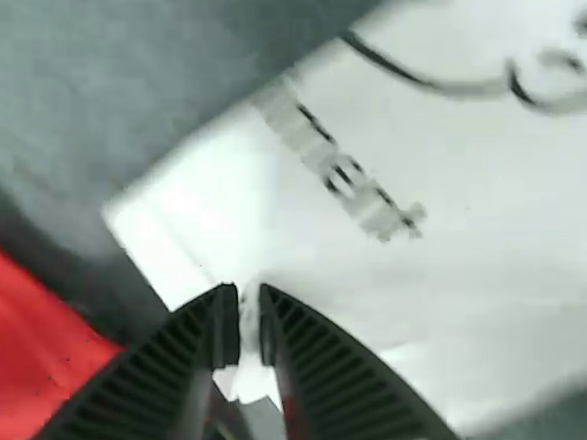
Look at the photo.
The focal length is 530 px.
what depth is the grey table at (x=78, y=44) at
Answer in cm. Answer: Approx. 18.4 cm
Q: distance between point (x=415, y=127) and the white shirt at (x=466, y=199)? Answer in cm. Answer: Approx. 2.9 cm
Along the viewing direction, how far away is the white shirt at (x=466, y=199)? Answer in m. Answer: Approx. 0.175 m
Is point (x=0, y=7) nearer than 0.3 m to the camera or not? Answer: Yes
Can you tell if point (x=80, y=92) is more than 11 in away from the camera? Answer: No
